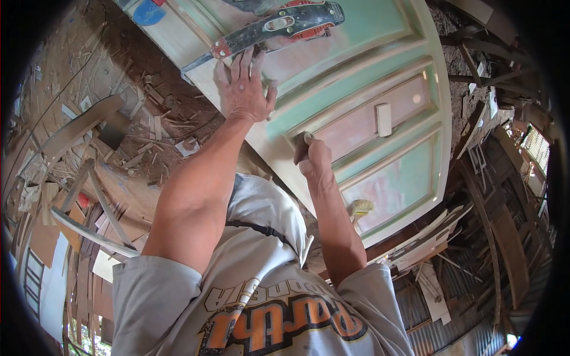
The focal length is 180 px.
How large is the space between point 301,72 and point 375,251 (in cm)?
133.6

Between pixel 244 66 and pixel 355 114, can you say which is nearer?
pixel 244 66

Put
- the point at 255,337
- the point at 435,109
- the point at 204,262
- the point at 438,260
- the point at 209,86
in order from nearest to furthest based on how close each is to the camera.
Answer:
1. the point at 255,337
2. the point at 204,262
3. the point at 209,86
4. the point at 435,109
5. the point at 438,260

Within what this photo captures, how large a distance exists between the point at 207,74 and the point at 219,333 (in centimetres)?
48.0

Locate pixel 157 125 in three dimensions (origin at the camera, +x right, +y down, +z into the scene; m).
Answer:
(-0.957, -0.461, 1.100)

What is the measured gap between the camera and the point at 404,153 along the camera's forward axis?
585 mm

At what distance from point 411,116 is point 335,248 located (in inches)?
20.19

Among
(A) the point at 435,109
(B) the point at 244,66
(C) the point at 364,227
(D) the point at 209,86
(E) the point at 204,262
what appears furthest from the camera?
(C) the point at 364,227

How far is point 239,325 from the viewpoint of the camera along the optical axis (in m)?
0.15

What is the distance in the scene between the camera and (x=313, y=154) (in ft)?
1.36

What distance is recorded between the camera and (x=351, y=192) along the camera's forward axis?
0.69m

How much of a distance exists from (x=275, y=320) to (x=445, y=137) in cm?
86.3

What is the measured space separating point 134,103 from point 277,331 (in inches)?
60.24

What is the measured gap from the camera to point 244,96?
364 millimetres

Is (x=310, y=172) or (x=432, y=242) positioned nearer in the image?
(x=310, y=172)

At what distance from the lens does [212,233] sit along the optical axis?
21.3 centimetres

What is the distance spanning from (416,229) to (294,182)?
1.13 metres

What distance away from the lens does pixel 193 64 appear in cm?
23.8

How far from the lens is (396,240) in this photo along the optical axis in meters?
1.15

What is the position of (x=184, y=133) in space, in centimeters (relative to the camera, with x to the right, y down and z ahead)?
(-73.5, -39.1, 119.3)

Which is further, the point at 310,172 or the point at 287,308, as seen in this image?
the point at 310,172

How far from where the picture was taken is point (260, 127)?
46.8cm

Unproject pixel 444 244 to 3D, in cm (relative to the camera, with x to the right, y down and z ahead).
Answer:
(167.8, 60.9, 125.1)
